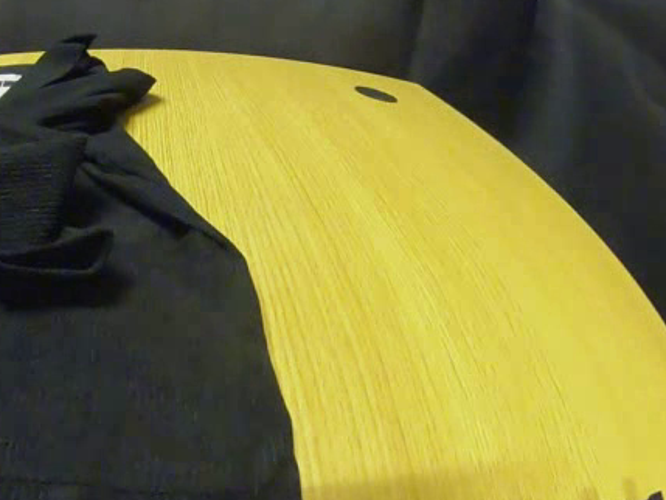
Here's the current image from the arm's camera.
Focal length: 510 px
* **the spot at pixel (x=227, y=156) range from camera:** 0.374 meters.
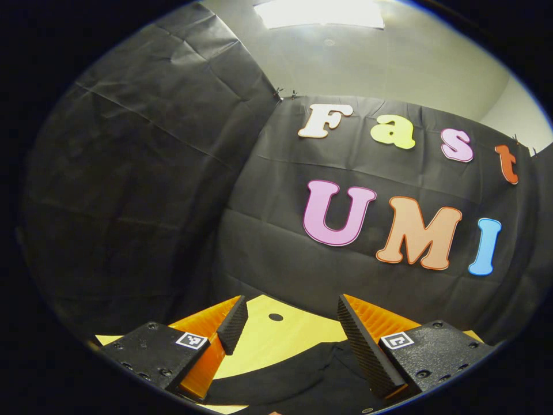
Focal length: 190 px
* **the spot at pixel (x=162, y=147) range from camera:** 0.554 meters.
